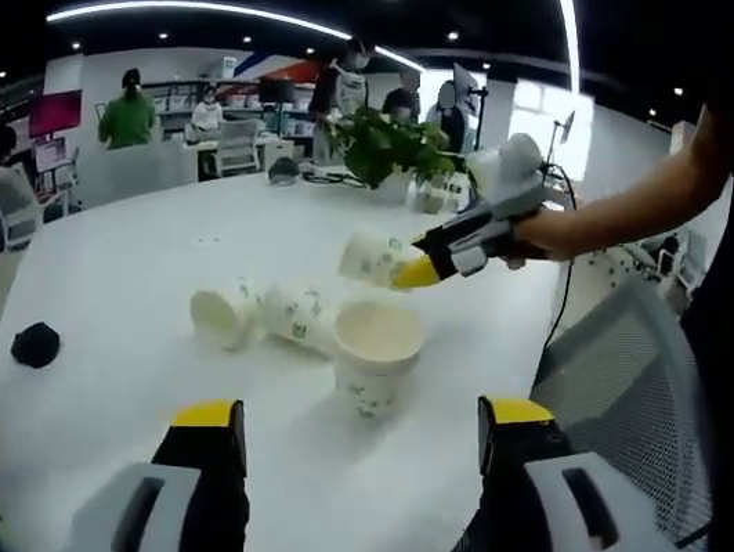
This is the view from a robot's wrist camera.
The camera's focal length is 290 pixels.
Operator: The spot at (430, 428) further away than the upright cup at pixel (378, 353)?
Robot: Yep.
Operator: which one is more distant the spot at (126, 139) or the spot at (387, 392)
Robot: spot at (126, 139)
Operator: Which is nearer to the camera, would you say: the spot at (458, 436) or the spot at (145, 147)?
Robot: spot at (458, 436)
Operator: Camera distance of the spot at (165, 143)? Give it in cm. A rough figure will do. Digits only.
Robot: 82
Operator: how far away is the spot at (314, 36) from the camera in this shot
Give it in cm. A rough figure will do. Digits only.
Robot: 418
